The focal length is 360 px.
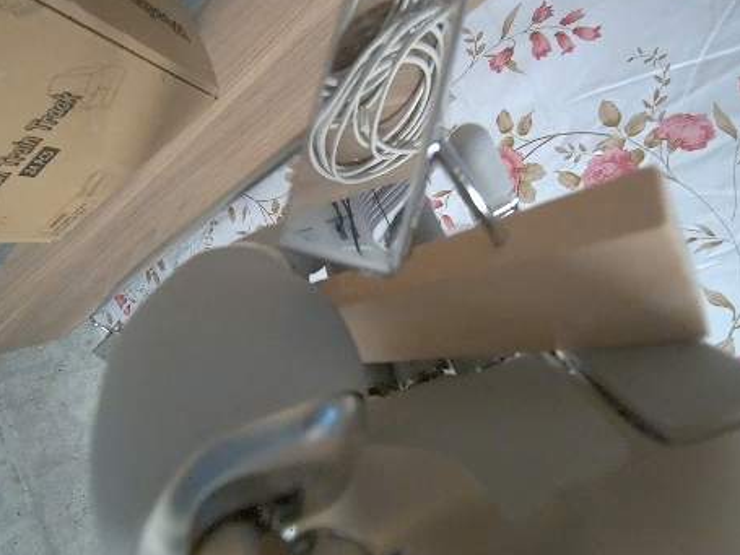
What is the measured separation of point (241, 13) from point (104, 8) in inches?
5.23

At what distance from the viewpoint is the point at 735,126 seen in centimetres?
35.2

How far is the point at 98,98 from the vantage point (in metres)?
0.193

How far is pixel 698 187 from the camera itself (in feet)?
1.207

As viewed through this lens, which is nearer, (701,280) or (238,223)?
(701,280)

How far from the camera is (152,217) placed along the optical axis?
49.5cm

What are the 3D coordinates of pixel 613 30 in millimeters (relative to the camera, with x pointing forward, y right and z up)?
(379, 242, 226)

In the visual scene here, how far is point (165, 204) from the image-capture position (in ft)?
1.567

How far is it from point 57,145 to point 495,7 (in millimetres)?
436

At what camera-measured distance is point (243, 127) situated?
40.7cm

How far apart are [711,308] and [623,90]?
217 millimetres

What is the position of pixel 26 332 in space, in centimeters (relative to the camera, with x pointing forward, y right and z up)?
(67.2, -67.7, -10.1)

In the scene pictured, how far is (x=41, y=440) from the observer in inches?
28.09

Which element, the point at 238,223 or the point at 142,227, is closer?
the point at 142,227

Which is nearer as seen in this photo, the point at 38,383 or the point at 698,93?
the point at 698,93

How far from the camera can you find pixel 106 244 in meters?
0.500

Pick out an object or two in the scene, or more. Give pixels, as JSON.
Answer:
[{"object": "wooden hanger", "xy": [521, 284]}]
